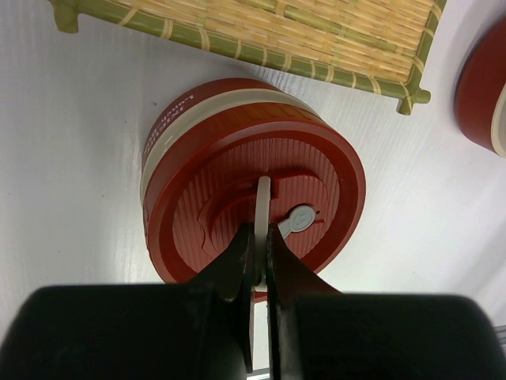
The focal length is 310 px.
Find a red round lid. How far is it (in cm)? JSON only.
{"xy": [201, 191], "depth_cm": 13.3}
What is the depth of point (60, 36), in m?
0.148
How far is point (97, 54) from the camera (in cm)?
15.7
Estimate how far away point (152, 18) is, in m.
0.142
